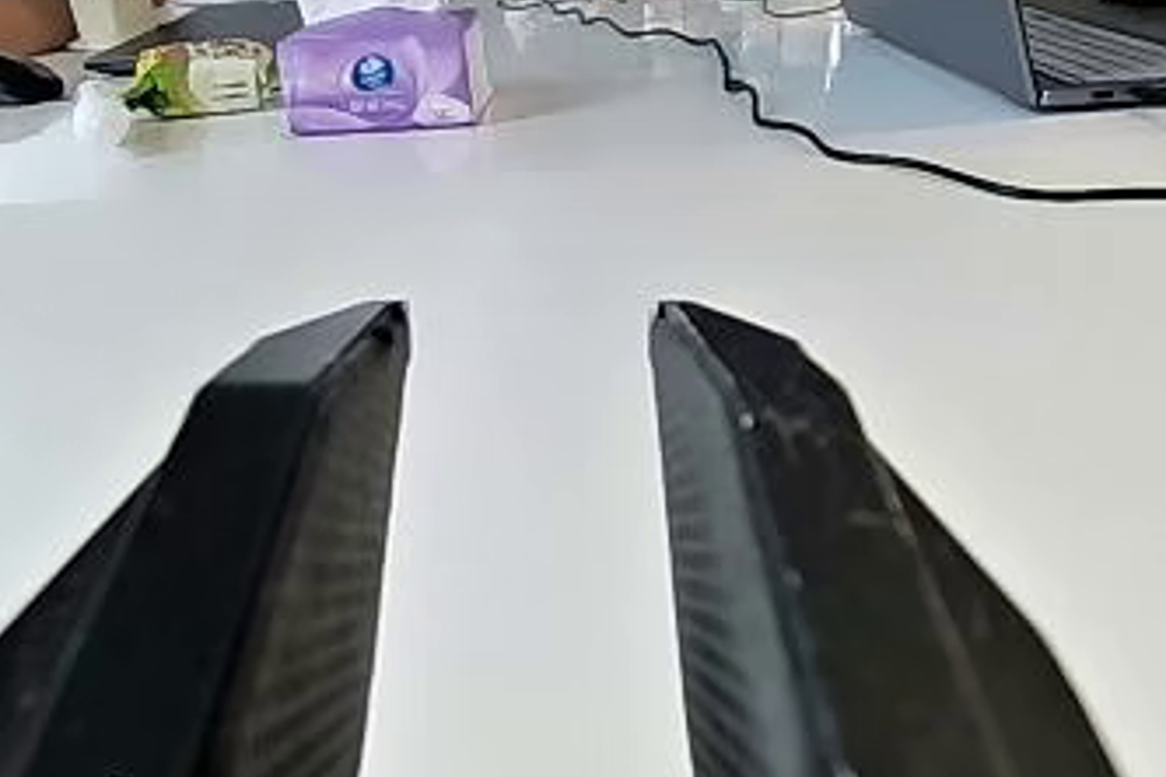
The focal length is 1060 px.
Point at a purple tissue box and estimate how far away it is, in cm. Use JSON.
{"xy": [369, 71], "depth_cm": 65.3}
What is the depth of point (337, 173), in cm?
58.3
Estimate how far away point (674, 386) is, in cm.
9.3
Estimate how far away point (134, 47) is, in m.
1.01
